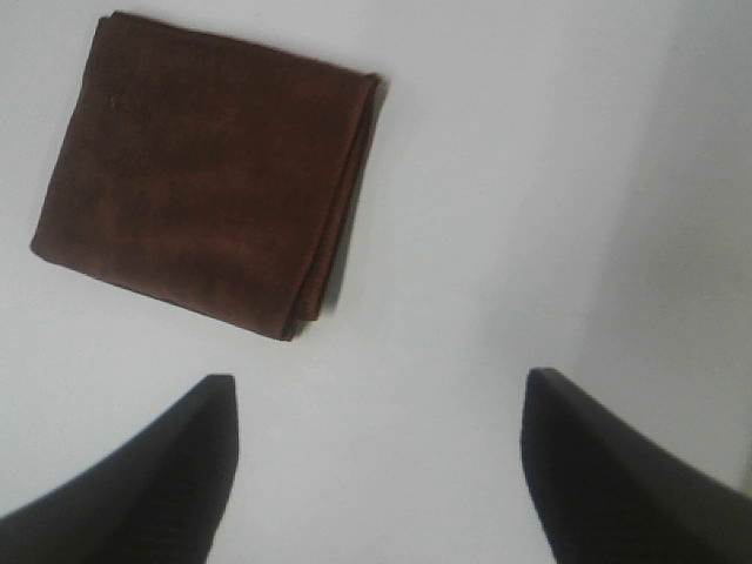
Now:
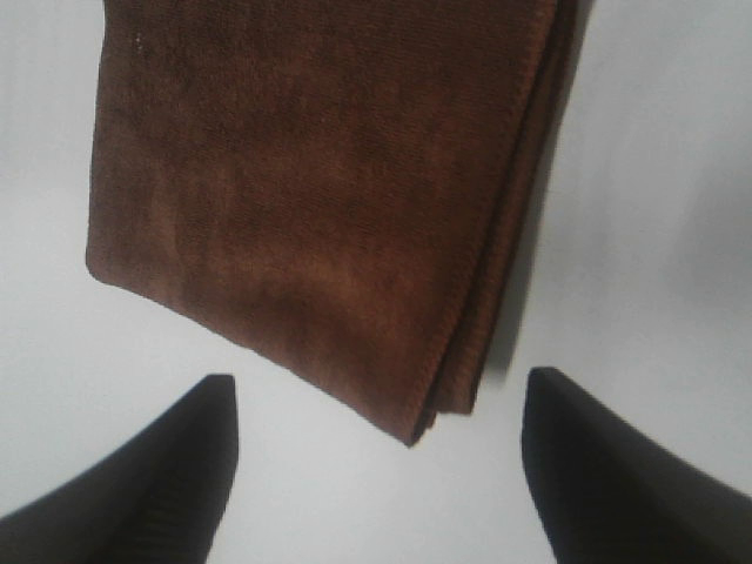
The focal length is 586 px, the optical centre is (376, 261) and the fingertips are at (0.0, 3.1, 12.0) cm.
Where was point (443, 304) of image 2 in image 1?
[303, 254]
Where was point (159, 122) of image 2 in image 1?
[116, 151]
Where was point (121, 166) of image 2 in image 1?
[79, 177]
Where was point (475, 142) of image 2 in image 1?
[323, 168]
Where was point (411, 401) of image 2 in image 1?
[282, 309]
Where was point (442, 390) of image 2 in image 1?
[301, 304]
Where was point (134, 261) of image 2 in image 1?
[76, 243]
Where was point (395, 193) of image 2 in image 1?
[277, 195]
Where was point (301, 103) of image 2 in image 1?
[221, 144]
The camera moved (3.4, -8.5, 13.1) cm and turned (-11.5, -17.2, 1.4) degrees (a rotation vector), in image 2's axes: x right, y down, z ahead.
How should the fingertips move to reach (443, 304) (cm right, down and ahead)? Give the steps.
Match in image 1: (303, 254)
Lens distortion: small
Without the rotation = (303, 254) rotated by (11.5, 17.2, -1.4) degrees = (480, 133)
Disparity in y = 133 - 304 = -171 px
Pixels from centre = 133 - 261 = -128 px
Depth = (focal length * move down - pixels from centre * move ahead) / disparity = (586 * (-8.5) - (-128) * 13.1) / (-171) = (-4981 - (-1676.8)) / (-171) = -3304.2 / (-171) = 19.3 cm
Right of the camera = (x - centre x) * depth / focal length = (443 - 376) * 19.3 / 586 = 2.2 cm
Down from the camera = (y - centre y) * depth / focal length = (304 - 261) * 19.3 / 586 = 1.4 cm
From the fingertips = (right, down, depth) - fingertips = (2.2, 1.4, 19.3) - (0.0, 3.1, 12.0) = (2.2, -1.7, 7.3) cm
Is that point where the fingertips would close? no
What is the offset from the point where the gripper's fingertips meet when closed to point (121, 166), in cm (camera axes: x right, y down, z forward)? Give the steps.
Match in image 1: (79, 177)
Lens distortion: small
Without the rotation = (79, 177) rotated by (11.5, 17.2, -1.4) degrees = (265, 71)
Disparity in x = 265 - 121 = 144 px
Pixels from centre = 265 - 376 = -111 px
Depth = (focal length * move right - pixels from centre * move ahead) / disparity = (586 * 3.4 - (-111) * 13.1) / 144 = (1992.4 - (-1454.1)) / 144 = 3446.5 / 144 = 23.9 cm
Right of the camera = (x - centre x) * depth / focal length = (121 - 376) * 23.9 / 586 = -10.4 cm
Down from the camera = (y - centre y) * depth / focal length = (166 - 261) * 23.9 / 586 = -3.9 cm
From the fingertips = (right, down, depth) - fingertips = (-10.4, -3.9, 23.9) - (0.0, 3.1, 12.0) = (-10.4, -7.0, 11.9) cm
Is that point where the fingertips would close? no
